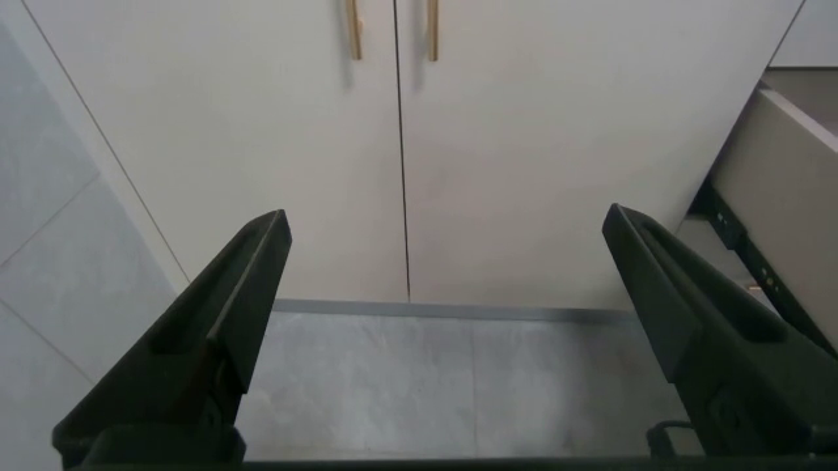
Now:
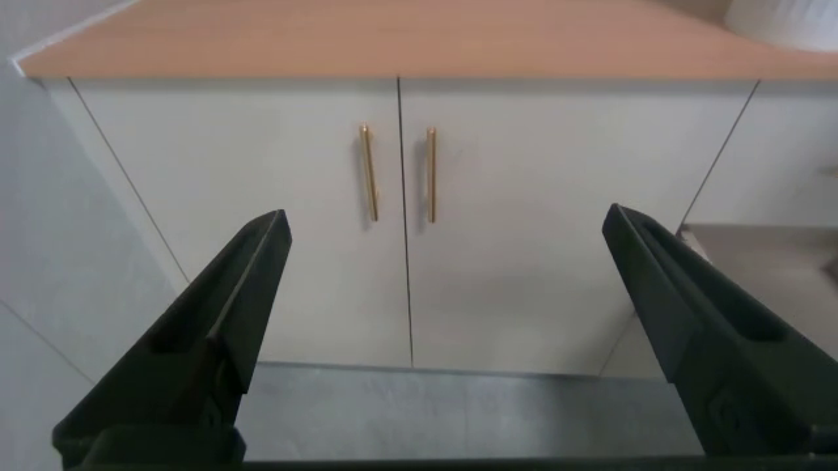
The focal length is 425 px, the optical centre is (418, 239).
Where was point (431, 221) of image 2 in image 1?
[433, 61]
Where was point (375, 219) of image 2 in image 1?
[358, 57]
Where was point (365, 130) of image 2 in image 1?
out of view
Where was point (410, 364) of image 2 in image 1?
[407, 298]
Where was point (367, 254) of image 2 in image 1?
[350, 128]
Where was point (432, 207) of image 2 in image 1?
[434, 43]
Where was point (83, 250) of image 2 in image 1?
out of view
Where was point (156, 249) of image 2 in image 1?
[85, 125]
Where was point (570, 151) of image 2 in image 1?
out of view
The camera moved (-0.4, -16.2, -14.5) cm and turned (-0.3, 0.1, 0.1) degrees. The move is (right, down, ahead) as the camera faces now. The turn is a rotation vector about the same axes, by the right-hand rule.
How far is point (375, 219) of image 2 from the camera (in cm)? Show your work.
Match in image 1: (358, 57)
Lens distortion: small
Without the rotation = (358, 57) rotated by (0.3, -0.1, -0.1) degrees = (357, 54)
Parallax in y = 54 - 219 = -165 px
Pixels from centre = 54 - 239 = -185 px
Depth = (focal length * move down - pixels from centre * move ahead) / parallax = (425 * (-16.2) - (-185) * (-14.5)) / (-165) = (-6885 - 2682.5) / (-165) = -9567.5 / (-165) = 58.0 cm
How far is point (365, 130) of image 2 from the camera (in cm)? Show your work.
Match in image 1: out of view, so can't triangulate
Depth ≈ 49.5 cm
